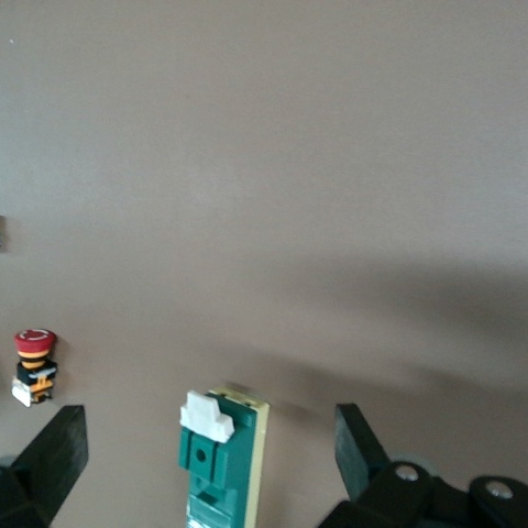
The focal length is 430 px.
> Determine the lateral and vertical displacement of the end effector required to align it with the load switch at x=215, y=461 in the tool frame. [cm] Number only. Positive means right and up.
-0.4, -8.3
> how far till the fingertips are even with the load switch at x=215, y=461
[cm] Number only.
10.9
